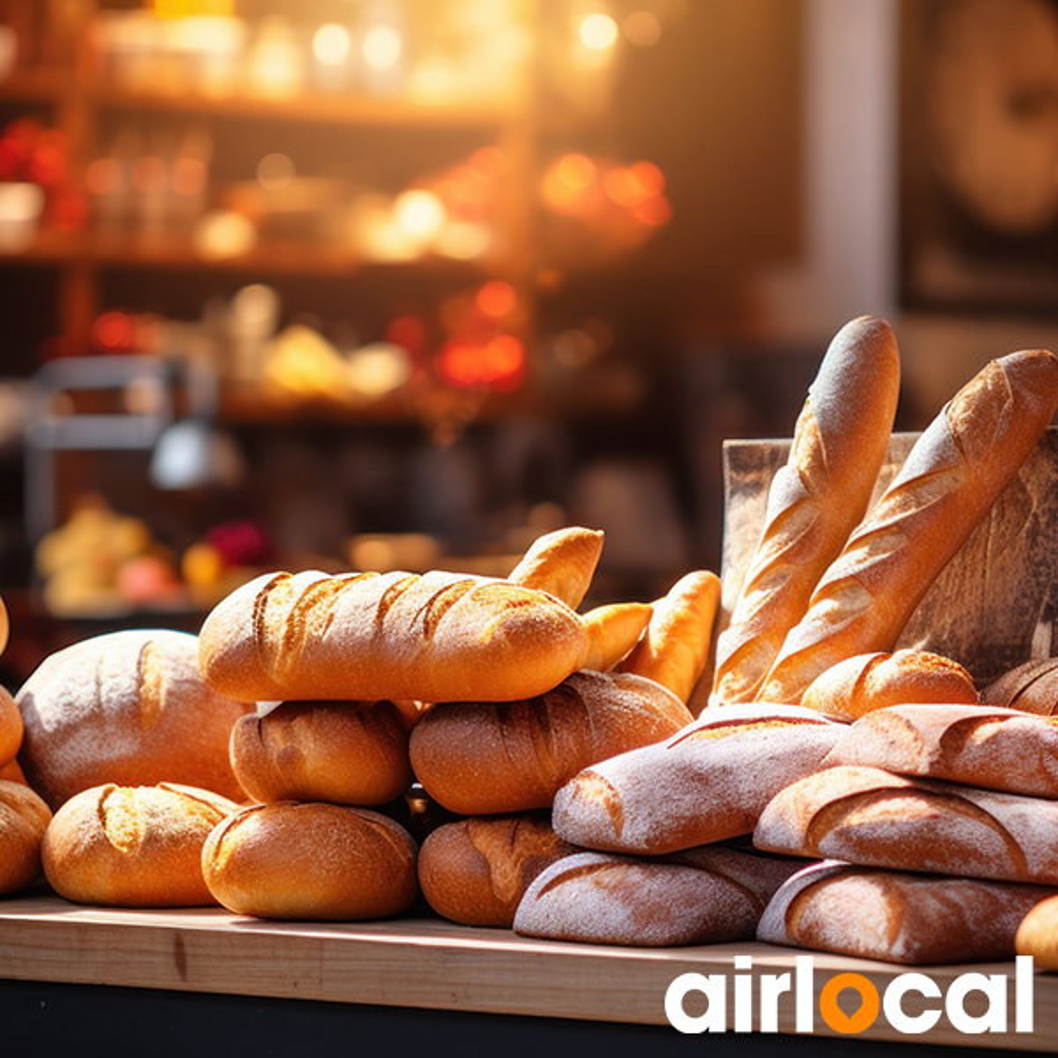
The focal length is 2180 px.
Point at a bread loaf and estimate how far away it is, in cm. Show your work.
Pixel: (390, 637)
Endpoints: (200, 637), (588, 644)
Size in the image = √((588 − 200)² + (644 − 637)²) = 388 px
Physical size ≈ 29.4 cm
Distance from the camera = focal length × physical size ÷ size in the image = 2180 × 29.4 ÷ 388 = 165.2 cm
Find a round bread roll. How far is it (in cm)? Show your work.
Pixel: (535, 741)
Endpoints: (415, 773), (679, 702)
Size in the image = √((679 − 415)² + (773 − 702)²) = 273 px
Physical size ≈ 20.7 cm
Distance from the camera = focal length × physical size ÷ size in the image = 2180 × 20.7 ÷ 273 = 165.3 cm
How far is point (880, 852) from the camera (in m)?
1.49
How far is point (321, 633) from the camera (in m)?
1.65
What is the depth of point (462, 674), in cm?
161.5
